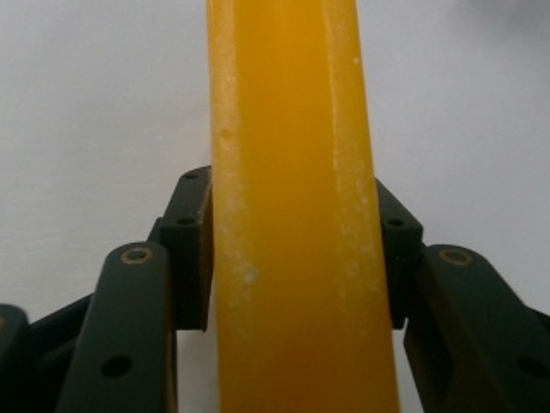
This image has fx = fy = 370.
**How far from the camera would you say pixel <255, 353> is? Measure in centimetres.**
6.8

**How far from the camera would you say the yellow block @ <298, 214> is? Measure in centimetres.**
7.3

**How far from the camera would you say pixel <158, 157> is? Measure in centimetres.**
12.9

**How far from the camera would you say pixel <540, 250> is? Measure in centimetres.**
14.2

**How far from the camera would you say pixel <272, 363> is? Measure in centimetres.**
6.8

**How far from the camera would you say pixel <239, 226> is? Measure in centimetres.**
7.3

